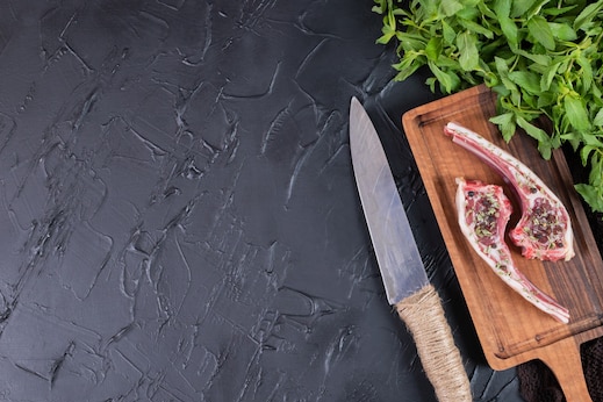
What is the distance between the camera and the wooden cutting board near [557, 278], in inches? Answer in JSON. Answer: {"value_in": 37.0}
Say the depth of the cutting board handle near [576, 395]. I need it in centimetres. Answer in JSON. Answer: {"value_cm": 92.9}
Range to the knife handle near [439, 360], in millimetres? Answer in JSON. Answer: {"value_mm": 929}
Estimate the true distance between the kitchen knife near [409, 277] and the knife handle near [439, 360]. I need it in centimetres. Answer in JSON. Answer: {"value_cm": 7.8}
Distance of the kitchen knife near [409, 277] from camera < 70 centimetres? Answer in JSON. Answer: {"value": false}
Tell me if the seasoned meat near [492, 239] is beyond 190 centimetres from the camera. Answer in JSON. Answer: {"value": false}
